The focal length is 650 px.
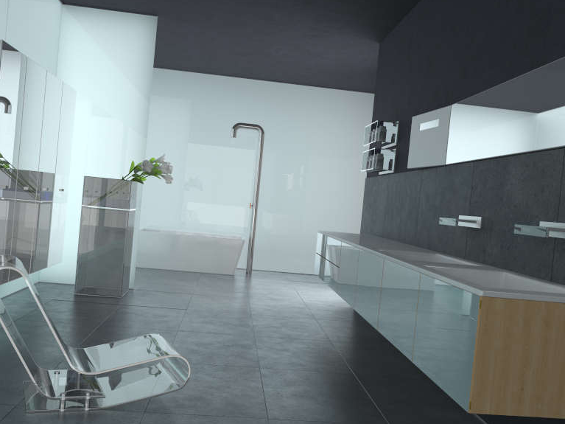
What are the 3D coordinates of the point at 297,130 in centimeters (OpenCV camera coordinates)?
(31, -162, 1311)

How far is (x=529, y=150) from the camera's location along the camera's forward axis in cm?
411

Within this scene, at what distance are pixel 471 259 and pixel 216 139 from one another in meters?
8.68

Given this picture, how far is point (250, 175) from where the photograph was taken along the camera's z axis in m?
13.1

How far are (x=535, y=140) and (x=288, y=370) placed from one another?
2.74m

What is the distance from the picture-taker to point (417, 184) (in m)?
6.65

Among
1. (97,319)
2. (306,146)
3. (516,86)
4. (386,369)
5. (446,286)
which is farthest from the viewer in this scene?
(306,146)

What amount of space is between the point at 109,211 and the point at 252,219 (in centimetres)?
433

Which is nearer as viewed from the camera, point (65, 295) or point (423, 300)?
point (423, 300)

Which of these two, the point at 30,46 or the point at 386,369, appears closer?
the point at 386,369

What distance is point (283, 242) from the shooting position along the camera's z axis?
13.1 meters

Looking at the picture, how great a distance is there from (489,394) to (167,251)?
9.39 metres

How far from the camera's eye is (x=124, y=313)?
24.1ft

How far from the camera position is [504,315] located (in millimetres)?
2893

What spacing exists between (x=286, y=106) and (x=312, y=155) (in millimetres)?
1094

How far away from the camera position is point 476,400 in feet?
9.49

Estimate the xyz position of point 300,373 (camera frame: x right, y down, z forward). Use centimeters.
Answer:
(15, 134, 539)

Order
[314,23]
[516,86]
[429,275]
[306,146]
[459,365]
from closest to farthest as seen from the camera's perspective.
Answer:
[459,365], [429,275], [516,86], [314,23], [306,146]

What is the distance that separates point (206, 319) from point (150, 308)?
32.0 inches

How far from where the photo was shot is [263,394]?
4.70 m

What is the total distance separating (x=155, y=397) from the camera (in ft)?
14.5

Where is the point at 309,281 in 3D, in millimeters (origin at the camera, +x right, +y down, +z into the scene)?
(506, 1280, 12039)

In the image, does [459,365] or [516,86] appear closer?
[459,365]
